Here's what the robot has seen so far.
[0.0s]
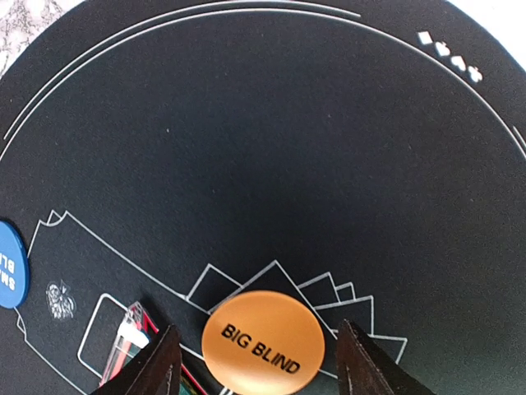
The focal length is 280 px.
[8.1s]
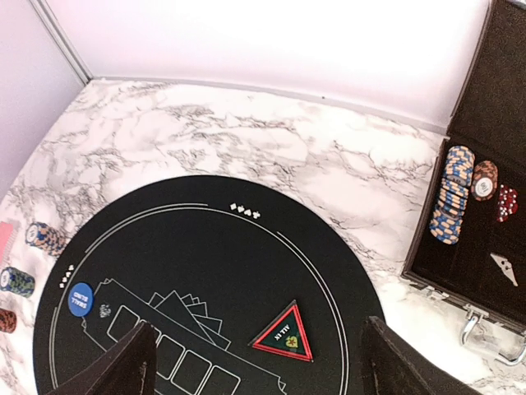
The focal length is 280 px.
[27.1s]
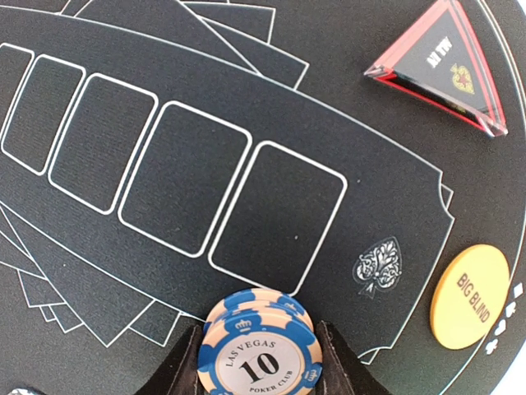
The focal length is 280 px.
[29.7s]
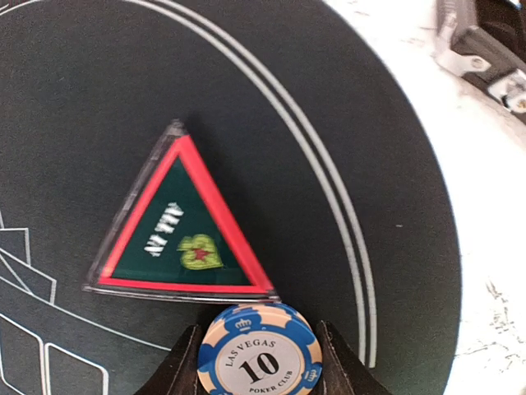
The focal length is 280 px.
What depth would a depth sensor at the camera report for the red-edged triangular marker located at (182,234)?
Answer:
About 9.2 cm.
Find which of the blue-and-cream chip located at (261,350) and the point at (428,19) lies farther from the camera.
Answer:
The point at (428,19).
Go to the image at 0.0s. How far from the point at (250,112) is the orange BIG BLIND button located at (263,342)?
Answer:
About 9.1 cm.
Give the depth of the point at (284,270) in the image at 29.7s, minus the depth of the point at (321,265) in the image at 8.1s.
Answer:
-20.3 cm.
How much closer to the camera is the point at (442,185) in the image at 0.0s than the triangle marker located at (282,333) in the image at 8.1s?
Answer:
16.6 cm.
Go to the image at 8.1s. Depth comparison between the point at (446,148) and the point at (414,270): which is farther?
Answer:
The point at (446,148).
